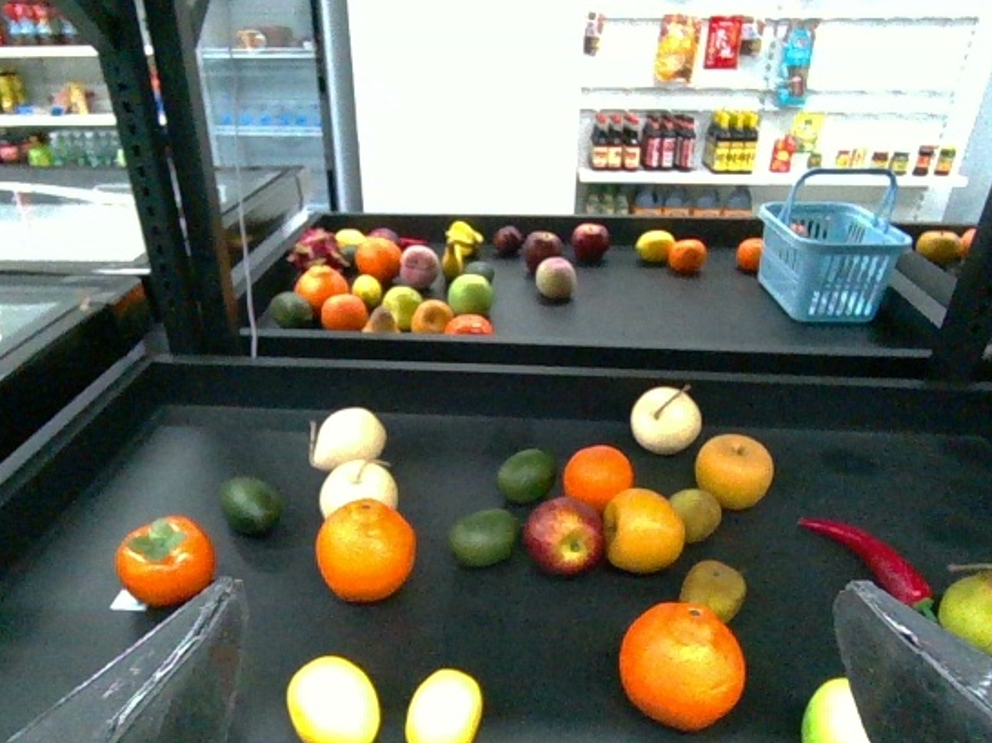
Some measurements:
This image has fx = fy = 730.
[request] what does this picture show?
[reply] A gripper's two fingers over a black display tray of assorted fruit, with more produce and stocked shelves behind it.
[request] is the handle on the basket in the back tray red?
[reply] No, it's blue.
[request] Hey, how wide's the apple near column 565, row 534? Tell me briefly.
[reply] Probably around 7.9cm.
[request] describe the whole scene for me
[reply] It looks like a shop or a mock-up of one, with two black trays holding scattered fruit such as oranges, lemons, apples and pears. A light blue basket sits on the rear tray, and shelves of bottles and packaged snacks line the background. Two grey gripper fingers reach in from the bottom corners.
